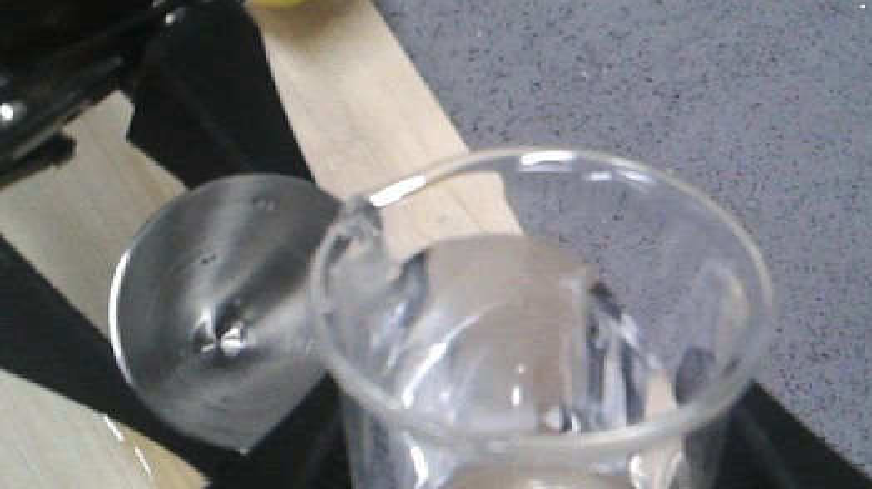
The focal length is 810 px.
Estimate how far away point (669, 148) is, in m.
0.397
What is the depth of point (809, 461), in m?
0.085
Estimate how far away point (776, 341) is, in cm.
38.8
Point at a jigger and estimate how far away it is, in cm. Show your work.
Location: (205, 313)
Endpoints: (207, 441), (231, 177)
Apparent span = sqrt((231 - 207)**2 + (441 - 177)**2) = 265 px
Physical span ~ 4.4 cm
Depth = focal length * physical span / apparent span = 810 * 4.4 / 265 = 13.4 cm
